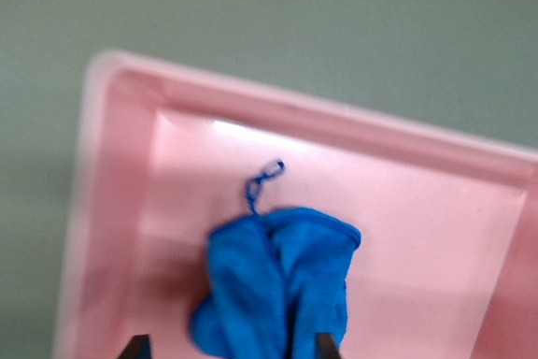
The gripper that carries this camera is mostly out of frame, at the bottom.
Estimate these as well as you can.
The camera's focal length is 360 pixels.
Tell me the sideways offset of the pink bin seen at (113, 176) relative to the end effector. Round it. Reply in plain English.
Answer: 7 centimetres to the left to line up with the pink bin.
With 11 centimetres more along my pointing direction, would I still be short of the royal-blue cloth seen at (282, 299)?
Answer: no
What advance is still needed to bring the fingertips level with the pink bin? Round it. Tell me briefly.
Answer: Around 6 centimetres to go.
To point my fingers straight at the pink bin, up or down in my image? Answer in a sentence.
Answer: Move the hand up.
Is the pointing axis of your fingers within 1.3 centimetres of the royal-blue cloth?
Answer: no
